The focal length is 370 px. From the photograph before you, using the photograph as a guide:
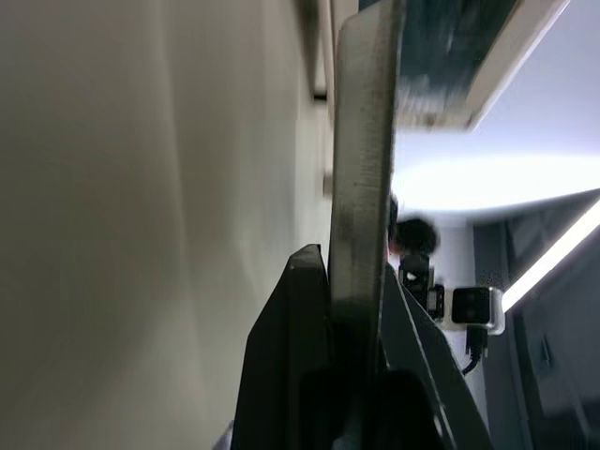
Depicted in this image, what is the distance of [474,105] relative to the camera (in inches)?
15.48

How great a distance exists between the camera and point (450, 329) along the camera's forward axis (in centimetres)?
39.2

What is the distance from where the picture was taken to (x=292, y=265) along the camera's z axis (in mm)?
79

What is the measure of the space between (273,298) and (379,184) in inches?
1.22

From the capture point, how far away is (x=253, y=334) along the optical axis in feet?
0.218

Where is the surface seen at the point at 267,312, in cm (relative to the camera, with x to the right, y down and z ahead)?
(-0.6, 1.6, 6.9)

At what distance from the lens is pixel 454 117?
40.9 centimetres

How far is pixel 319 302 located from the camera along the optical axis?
6.9cm

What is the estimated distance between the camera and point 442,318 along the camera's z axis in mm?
395

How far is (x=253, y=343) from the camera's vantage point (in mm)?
65

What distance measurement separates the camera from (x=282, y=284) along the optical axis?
0.075m

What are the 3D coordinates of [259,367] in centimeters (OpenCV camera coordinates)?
(-0.7, 2.4, 6.2)

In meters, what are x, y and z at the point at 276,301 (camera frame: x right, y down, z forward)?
(-0.005, 0.014, 0.071)
